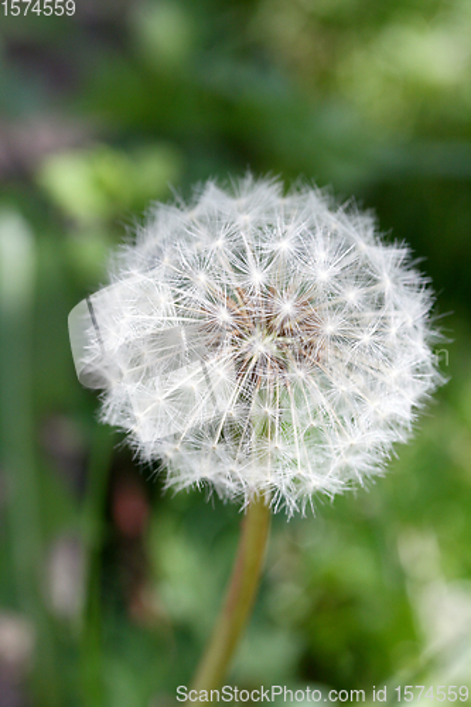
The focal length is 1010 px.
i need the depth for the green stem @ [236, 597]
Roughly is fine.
Roughly 5 inches.
